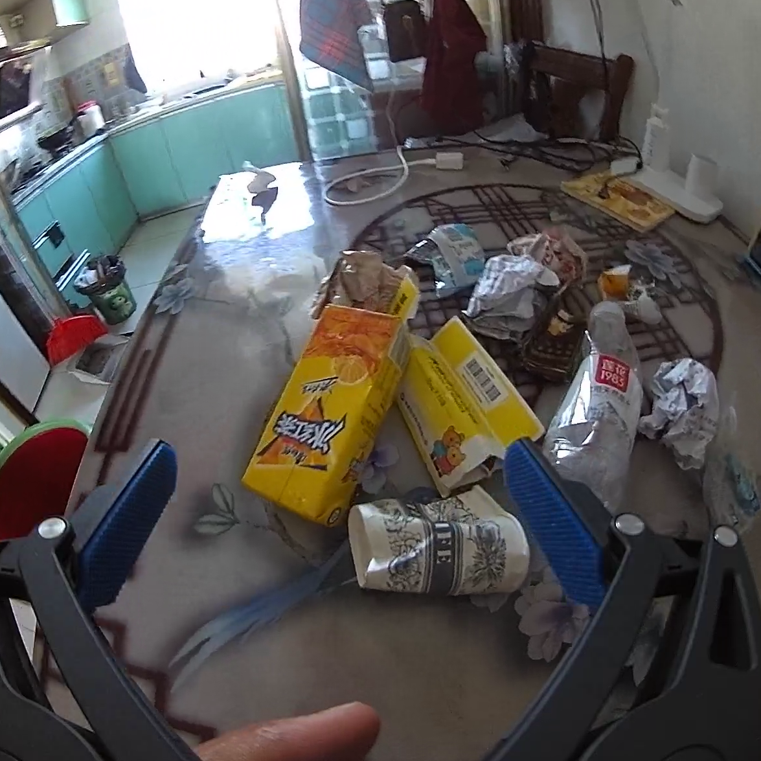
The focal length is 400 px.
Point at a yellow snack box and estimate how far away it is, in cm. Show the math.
Pixel: (320, 431)
Endpoints: (285, 387), (377, 428)
Apparent span = sqrt((377 - 285)^2 + (428 - 387)^2) = 101 px
Real span ≈ 6.2 cm
Distance from the camera = focal length * real span / apparent span = 400 * 6.2 / 101 = 24.6 cm
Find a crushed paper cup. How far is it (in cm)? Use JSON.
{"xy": [457, 545], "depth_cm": 16.6}
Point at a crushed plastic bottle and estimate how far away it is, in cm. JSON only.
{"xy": [590, 437], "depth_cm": 17.5}
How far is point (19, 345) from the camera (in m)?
1.366
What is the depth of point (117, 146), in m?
2.276
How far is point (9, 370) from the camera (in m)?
1.280
